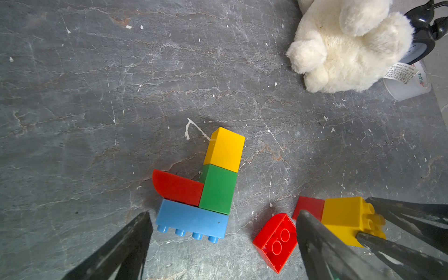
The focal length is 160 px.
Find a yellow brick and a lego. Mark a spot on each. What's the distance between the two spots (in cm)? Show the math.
Yellow brick: pixel (224, 151), depth ≈ 16.4 cm
Lego: pixel (274, 242), depth ≈ 17.3 cm
Offset across the image ≈ 11.0 cm
Depth offset = 17.3 - 16.4 = 0.9 cm
Distance = sqrt(offset across the image^2 + depth offset^2) = sqrt(11.0^2 + 0.9^2) = 11.0 cm
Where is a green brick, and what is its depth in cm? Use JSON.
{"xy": [218, 179], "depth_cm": 15.6}
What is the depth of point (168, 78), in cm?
19.3
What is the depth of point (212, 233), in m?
0.144
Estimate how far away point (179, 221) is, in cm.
13.6
